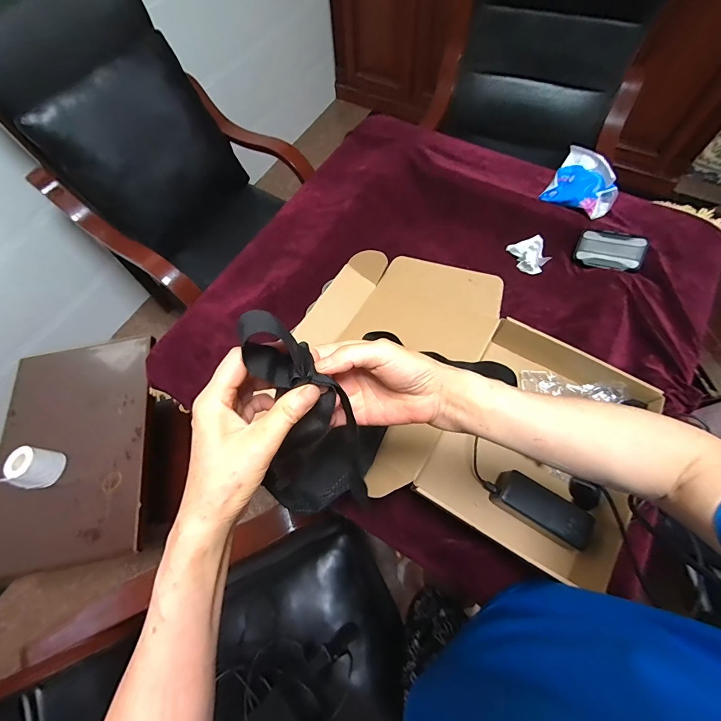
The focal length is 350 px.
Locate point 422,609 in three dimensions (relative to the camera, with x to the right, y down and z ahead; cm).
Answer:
(12.2, 48.7, 68.7)

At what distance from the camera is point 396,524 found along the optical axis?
566mm

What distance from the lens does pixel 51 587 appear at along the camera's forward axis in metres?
1.21

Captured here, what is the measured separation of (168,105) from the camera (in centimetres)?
105.7

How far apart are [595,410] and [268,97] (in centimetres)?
267.0

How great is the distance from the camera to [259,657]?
2.293 ft

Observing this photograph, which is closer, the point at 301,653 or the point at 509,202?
the point at 301,653

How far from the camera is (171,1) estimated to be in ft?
5.83

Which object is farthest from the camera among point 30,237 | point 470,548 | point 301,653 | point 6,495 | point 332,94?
point 332,94

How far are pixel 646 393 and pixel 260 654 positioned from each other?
2.835 feet

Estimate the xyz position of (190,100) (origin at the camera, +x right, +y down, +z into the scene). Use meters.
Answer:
(-0.531, -0.815, 1.098)

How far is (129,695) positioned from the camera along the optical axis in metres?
0.22

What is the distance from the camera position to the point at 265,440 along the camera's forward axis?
0.25m

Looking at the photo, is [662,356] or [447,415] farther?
[662,356]

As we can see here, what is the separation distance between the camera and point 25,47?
0.84 metres

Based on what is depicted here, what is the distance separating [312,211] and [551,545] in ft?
2.68

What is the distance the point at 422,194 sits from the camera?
0.86 metres

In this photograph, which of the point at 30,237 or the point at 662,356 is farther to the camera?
the point at 30,237

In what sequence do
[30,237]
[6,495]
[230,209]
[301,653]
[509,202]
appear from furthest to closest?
[30,237] → [230,209] → [6,495] → [509,202] → [301,653]

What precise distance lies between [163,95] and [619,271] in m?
1.31

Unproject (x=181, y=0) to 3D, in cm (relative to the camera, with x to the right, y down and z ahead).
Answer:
(-91.3, -183.9, 179.4)

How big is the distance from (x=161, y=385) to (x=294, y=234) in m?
0.45

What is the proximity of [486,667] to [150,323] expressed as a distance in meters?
1.82
